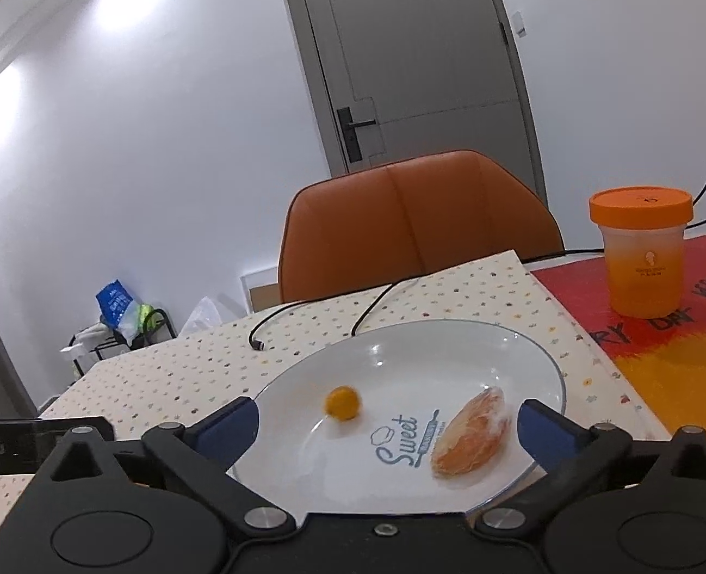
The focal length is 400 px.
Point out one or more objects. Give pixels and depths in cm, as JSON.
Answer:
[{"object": "white plate", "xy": [429, 347], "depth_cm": 30.4}, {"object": "orange-lidded container", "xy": [643, 255], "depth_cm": 27.1}, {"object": "small orange round fruit", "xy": [342, 403], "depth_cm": 27.4}, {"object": "peeled citrus segment", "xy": [472, 443], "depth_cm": 19.9}]

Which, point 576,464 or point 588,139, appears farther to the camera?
point 588,139

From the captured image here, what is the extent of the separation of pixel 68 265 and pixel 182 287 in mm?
782

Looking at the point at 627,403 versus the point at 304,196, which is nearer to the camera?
the point at 627,403

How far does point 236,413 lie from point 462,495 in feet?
0.440

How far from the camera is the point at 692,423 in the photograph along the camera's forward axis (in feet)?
0.557

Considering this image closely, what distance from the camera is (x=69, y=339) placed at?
1.997 m

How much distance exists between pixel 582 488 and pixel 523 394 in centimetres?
17.8

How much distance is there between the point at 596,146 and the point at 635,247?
3.280 ft

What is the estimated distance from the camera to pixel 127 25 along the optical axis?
144.6cm

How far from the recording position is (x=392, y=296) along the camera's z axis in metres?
0.505

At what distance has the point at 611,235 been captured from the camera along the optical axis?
0.292 metres

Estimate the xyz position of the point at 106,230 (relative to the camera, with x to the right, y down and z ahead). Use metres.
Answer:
(-1.254, -0.293, 1.779)

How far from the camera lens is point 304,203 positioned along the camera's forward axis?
640 mm

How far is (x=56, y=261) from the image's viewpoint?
1.854 meters

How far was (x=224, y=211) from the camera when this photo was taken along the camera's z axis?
1715 millimetres

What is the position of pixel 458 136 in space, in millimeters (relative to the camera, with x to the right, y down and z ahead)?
(420, -617, 1535)

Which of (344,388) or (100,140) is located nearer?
(344,388)
